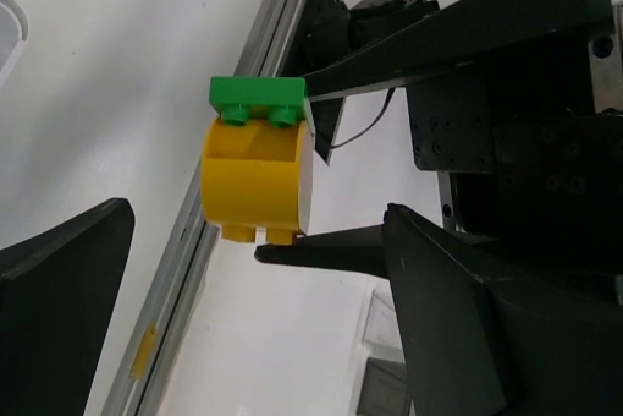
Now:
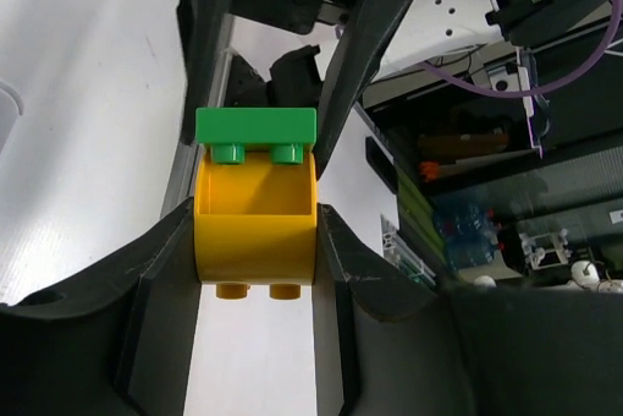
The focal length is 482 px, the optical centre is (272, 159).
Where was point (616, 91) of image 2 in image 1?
out of view
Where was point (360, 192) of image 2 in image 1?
hidden
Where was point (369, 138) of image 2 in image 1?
hidden
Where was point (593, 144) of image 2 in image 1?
out of view
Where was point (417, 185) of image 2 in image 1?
hidden
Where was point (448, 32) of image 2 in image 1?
out of view
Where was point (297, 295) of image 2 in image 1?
on the gripper
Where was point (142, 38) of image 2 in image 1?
out of view
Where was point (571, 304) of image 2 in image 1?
on the gripper
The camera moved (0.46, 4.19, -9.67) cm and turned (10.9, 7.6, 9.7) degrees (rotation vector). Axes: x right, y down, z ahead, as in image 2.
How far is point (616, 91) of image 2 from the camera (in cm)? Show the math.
In image 1: out of view, so can't triangulate
Depth ≈ 322.5 cm
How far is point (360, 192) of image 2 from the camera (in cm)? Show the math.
In image 1: hidden, so can't triangulate
Depth ≈ 95.0 cm
